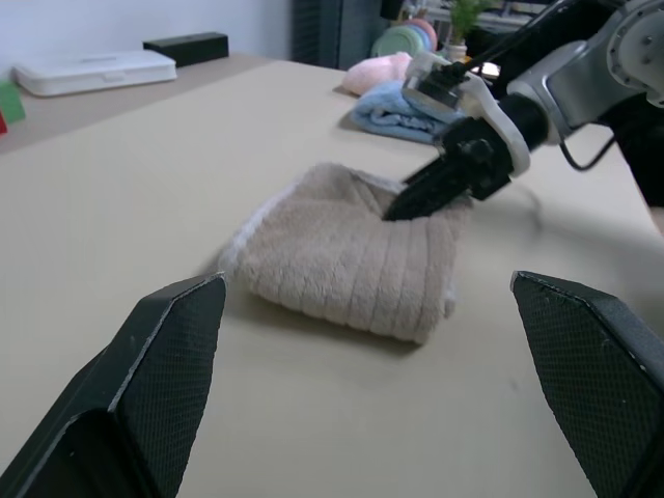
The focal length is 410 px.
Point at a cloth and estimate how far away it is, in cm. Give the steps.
Pixel: (342, 254)
Opposite edges: (248, 221), (454, 274)
Size in pixels = √((454 − 248)² + (274 − 221)²) = 213 px
Physical size ≈ 12.4 cm
Distance from the camera = focal length × physical size ÷ size in pixels = 410 × 12.4 ÷ 213 = 23.9 cm
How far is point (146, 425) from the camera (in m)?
0.062
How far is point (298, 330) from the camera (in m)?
0.220
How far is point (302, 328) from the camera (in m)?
0.222
